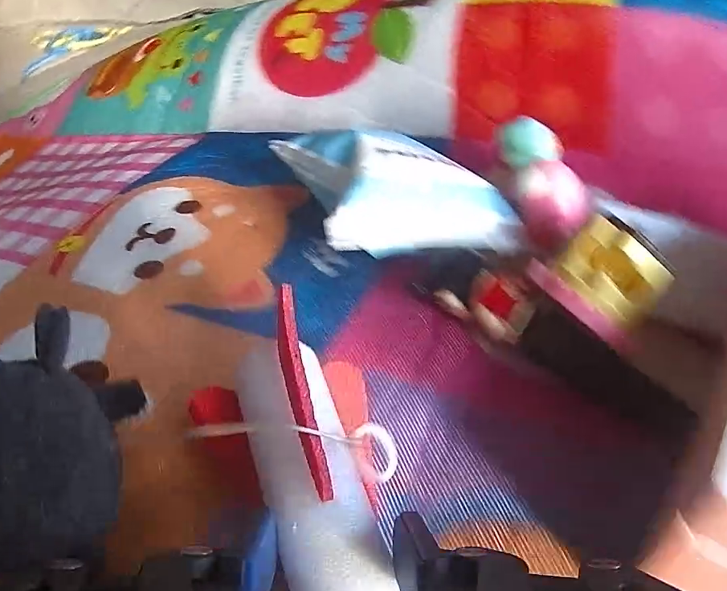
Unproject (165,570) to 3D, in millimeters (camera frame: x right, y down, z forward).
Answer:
(-30, 41, 80)

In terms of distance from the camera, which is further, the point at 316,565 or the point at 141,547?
the point at 141,547

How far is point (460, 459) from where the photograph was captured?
0.210 m

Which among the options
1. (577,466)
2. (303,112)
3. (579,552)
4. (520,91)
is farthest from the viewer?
(303,112)

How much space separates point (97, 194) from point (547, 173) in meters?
0.290

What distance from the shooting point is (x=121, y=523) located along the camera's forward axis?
0.617 feet

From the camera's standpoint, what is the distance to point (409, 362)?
249 mm

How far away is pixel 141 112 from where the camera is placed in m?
0.488

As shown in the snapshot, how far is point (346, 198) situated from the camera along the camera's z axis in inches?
10.77

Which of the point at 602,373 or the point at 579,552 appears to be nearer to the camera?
the point at 579,552

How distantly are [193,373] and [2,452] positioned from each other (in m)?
0.110

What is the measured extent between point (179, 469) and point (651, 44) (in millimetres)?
330

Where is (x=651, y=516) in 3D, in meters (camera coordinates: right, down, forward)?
(0.105, 0.075, 0.186)

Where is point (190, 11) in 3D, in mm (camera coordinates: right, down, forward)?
(-363, -632, 1172)

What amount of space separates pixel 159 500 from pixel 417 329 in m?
0.132

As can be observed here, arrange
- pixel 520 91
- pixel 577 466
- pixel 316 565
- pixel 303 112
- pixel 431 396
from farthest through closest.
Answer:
pixel 303 112, pixel 520 91, pixel 431 396, pixel 577 466, pixel 316 565

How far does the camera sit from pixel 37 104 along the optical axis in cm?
57.8

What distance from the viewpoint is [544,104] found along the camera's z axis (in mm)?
335

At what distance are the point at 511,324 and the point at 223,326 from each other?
127 millimetres

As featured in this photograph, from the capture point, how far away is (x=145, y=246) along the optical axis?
32.6 cm

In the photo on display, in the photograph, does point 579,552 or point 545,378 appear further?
point 545,378

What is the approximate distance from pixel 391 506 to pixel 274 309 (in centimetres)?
11.8

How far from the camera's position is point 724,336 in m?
0.245
